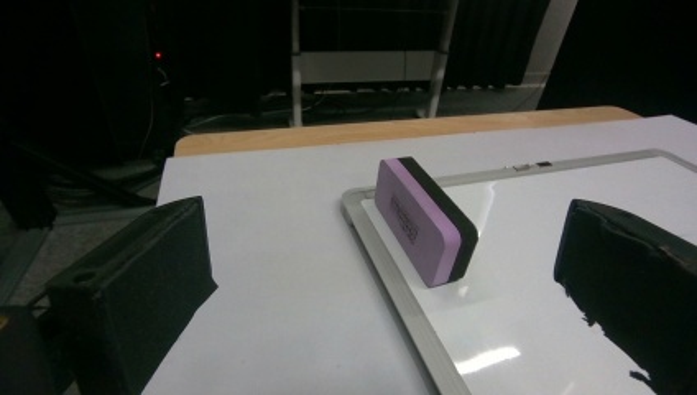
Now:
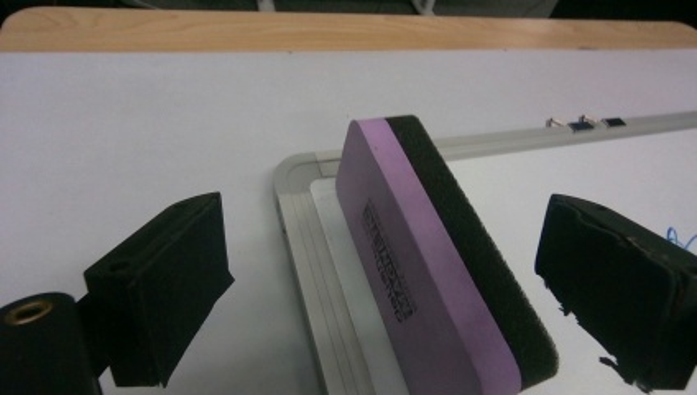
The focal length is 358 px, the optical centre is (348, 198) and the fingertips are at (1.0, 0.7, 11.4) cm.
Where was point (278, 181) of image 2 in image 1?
[344, 200]
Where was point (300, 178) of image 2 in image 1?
[355, 199]
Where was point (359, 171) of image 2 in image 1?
[386, 182]
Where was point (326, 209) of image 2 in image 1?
[370, 211]
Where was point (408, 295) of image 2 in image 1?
[415, 226]
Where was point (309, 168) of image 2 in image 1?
[359, 194]
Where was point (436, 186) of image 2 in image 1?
[424, 182]
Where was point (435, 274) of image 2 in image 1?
[424, 206]
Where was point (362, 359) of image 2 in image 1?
[397, 268]
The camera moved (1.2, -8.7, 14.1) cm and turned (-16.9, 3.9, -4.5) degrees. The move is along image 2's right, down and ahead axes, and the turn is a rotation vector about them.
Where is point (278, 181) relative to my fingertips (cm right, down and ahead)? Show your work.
Match in image 1: (344, 200)
Lens distortion: small
Without the rotation = (344, 200) rotated by (16.9, -3.9, 4.5) degrees = (323, 90)
Parallax in y = 90 − 181 = -91 px
Pixels from centre = 90 − 198 = -108 px
Depth = (focal length × move down − pixels from centre × move ahead) / parallax = (358 × (-8.7) − (-108) × 14.1) / (-91) = (-3114.6 − (-1522.8)) / (-91) = -1591.8 / (-91) = 17.5 cm
Right of the camera = (x − centre x) × depth / focal length = (278 − 348) × 17.5 / 358 = -3.4 cm
Down from the camera = (y − centre y) × depth / focal length = (181 − 198) × 17.5 / 358 = -0.8 cm
Offset = (right, down, depth) − fingertips = (-3.4, -0.8, 17.5) − (1.0, 0.7, 11.4) = (-4.4, -1.5, 6.1) cm
Would closing now pinch that exact spot? no
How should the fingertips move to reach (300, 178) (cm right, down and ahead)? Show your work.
Match in image 1: (355, 199)
Lens distortion: small
Without the rotation = (355, 199) rotated by (16.9, -3.9, 4.5) degrees = (334, 90)
Parallax in y = 90 − 178 = -88 px
Pixels from centre = 90 − 198 = -108 px
Depth = (focal length × move down − pixels from centre × move ahead) / parallax = (358 × (-8.7) − (-108) × 14.1) / (-88) = (-3114.6 − (-1522.8)) / (-88) = -1591.8 / (-88) = 18.1 cm
Right of the camera = (x − centre x) × depth / focal length = (300 − 348) × 18.1 / 358 = -2.4 cm
Down from the camera = (y − centre y) × depth / focal length = (178 − 198) × 18.1 / 358 = -1.0 cm
Offset = (right, down, depth) − fingertips = (-2.4, -1.0, 18.1) − (1.0, 0.7, 11.4) = (-3.4, -1.7, 6.7) cm
Would closing now pinch that exact spot? no
